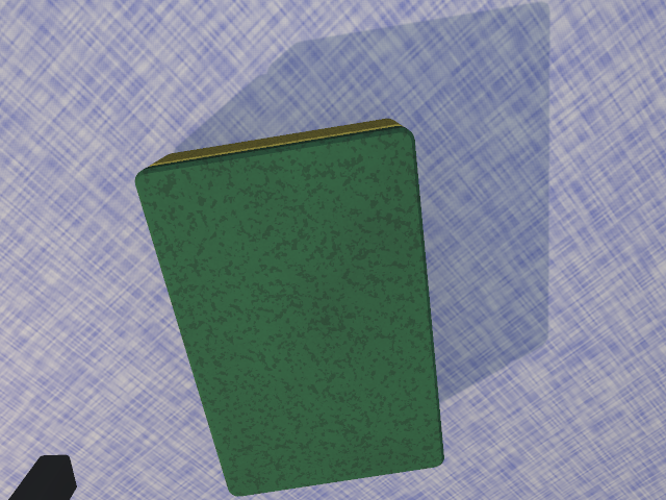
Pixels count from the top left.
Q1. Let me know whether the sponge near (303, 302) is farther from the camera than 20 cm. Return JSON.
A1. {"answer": false}

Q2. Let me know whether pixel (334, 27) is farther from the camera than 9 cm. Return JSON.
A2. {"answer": true}

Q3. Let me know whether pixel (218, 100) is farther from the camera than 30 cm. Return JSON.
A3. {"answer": false}

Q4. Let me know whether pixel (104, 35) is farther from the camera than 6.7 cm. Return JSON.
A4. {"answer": true}

